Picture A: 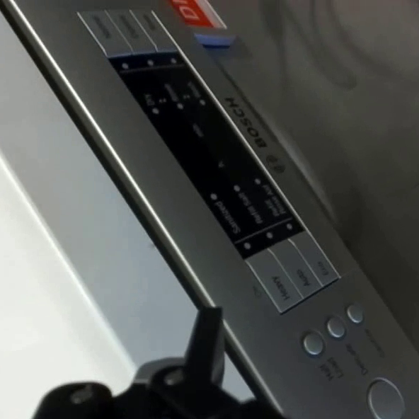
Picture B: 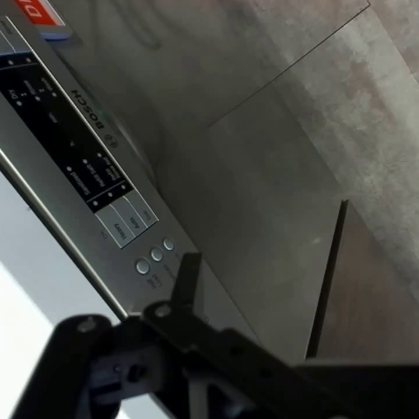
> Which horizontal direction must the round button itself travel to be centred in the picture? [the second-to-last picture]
Left
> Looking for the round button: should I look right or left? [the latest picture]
Left
